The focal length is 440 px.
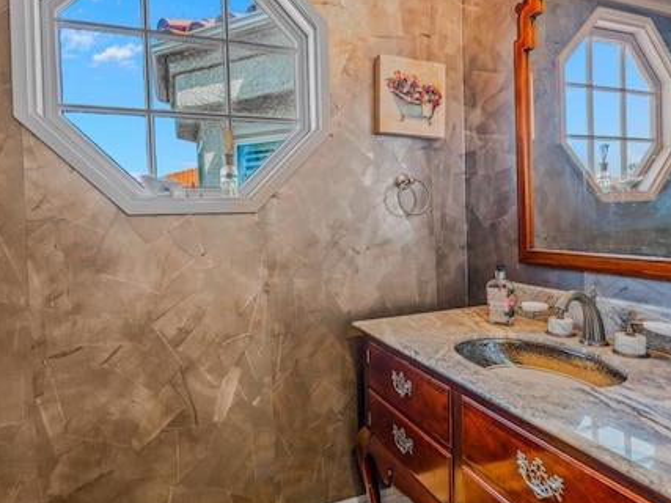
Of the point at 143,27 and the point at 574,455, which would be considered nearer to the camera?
the point at 574,455

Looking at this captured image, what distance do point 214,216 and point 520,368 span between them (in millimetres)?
1154

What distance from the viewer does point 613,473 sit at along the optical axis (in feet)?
2.61

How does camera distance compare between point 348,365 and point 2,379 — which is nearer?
point 2,379

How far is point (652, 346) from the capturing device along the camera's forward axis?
1.31m

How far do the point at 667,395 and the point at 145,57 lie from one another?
1827mm

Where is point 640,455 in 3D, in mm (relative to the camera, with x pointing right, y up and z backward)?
(503, -334, -769)

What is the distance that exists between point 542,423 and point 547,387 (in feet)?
0.63

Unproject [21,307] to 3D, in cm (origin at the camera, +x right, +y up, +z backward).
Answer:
(-101, -18, -139)

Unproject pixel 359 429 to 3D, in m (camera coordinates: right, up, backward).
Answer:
(0.10, -0.75, -1.91)

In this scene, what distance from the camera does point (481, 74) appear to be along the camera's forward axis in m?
1.89

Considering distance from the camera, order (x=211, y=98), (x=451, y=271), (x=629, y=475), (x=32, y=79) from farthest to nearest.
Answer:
(x=451, y=271) > (x=211, y=98) > (x=32, y=79) > (x=629, y=475)

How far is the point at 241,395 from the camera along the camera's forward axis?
168 cm

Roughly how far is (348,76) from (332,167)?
381 mm

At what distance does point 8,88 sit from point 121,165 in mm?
396

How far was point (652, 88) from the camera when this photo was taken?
1.30m

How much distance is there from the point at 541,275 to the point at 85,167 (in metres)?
1.67

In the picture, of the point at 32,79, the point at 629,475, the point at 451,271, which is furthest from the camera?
the point at 451,271

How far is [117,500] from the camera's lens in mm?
1543

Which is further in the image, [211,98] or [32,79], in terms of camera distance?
[211,98]

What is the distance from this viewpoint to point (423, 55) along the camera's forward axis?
1.90m

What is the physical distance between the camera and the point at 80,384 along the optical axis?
1.47 m

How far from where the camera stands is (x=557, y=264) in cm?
162
